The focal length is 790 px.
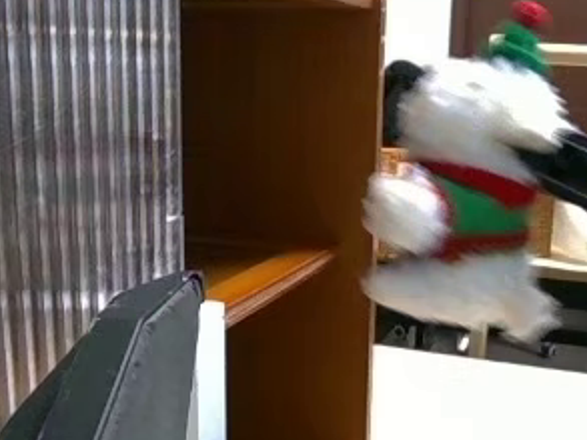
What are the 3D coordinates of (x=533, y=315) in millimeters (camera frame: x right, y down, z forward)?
(111, 44, 354)

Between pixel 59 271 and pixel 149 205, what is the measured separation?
0.151 ft

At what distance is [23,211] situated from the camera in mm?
241

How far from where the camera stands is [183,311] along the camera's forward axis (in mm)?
104

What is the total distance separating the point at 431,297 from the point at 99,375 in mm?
295

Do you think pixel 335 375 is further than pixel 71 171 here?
Yes

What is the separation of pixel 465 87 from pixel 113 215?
0.500 feet

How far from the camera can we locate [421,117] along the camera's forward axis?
33.2cm

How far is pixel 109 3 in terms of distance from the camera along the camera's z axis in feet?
0.884

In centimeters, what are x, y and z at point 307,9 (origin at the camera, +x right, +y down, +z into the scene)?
(0.9, -12.5, 47.6)

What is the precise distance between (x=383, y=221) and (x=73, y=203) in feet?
0.462

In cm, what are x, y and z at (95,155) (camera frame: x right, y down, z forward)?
(-6.4, -2.1, 26.7)

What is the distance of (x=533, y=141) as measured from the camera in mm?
317

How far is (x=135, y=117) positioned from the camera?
28.2 centimetres

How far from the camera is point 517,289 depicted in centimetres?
34.8

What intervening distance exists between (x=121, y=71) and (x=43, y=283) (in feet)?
0.253

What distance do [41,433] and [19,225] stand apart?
17.6 cm

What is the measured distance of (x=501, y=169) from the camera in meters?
0.327

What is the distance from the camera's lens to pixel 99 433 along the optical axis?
2.88 inches
